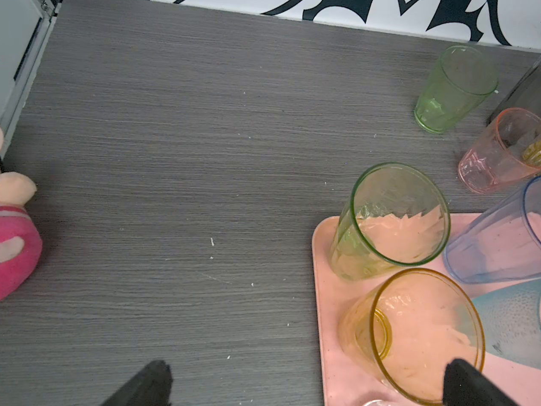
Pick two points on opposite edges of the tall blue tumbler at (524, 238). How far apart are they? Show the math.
Real size ≈ 7.9 cm
Edges: (518, 189), (530, 277)
Size in pixels = sqrt((530 - 518)^2 + (277 - 189)^2) = 89 px
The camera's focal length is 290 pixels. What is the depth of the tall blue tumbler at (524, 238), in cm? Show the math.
Distance = focal length * real size / size in pixels = 290 * 7.9 / 89 = 25.7 cm
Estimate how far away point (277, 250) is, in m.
0.347
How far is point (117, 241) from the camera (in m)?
0.324
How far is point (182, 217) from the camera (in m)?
0.345
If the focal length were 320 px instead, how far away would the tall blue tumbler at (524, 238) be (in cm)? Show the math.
Distance = focal length * real size / size in pixels = 320 * 7.9 / 89 = 28.4 cm
